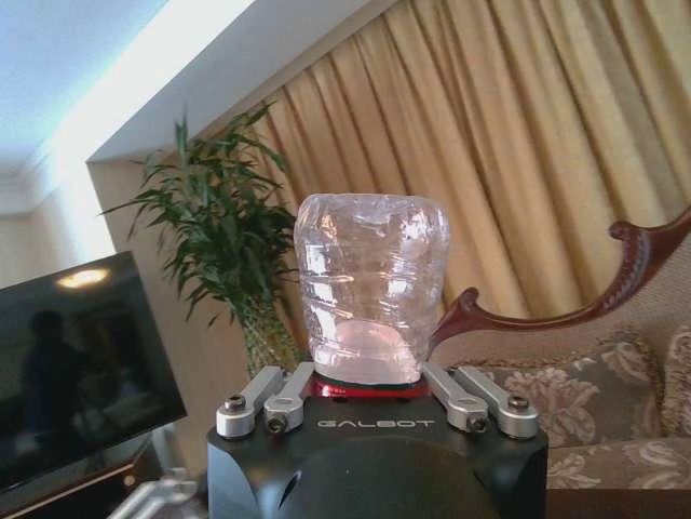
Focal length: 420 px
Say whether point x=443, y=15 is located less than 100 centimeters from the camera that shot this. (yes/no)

No.

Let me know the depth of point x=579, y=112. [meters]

1.839 meters.

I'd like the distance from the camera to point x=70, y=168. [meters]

2.515 meters.

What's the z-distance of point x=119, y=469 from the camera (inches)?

78.1 inches.

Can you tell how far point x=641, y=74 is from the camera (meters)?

1.729 meters.

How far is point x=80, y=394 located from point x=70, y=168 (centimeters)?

133.0 centimeters.

